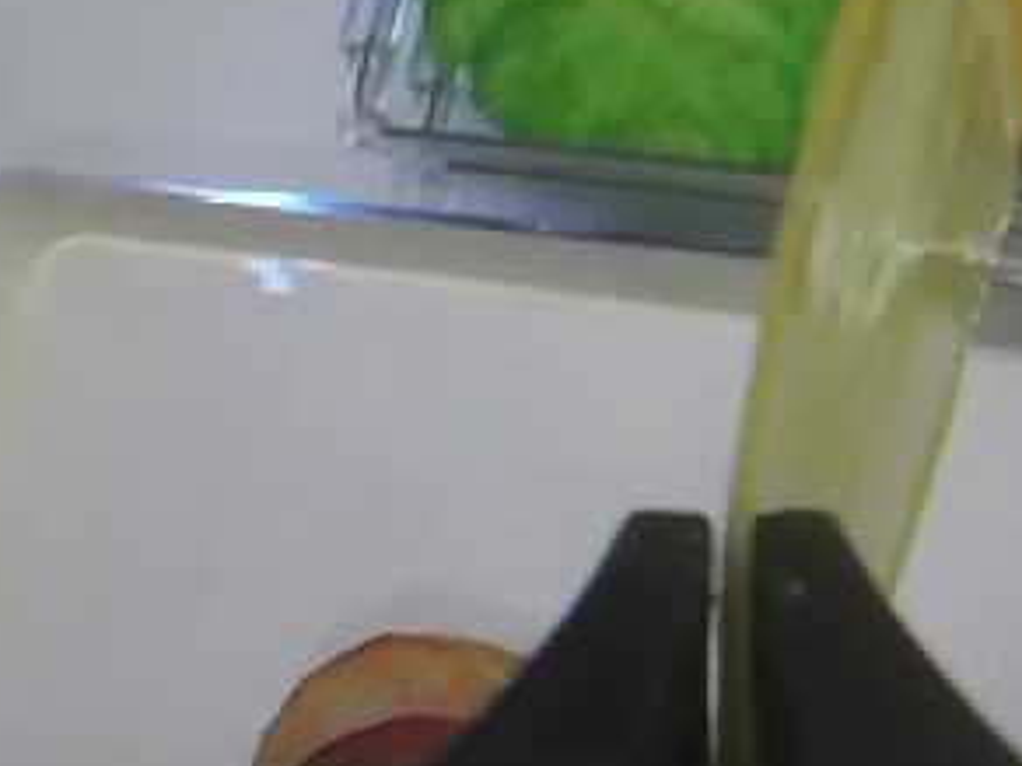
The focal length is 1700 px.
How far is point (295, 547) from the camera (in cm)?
40.1
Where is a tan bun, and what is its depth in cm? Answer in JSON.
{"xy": [390, 676], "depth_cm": 35.8}
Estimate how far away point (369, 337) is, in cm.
40.8
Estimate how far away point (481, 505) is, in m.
0.384
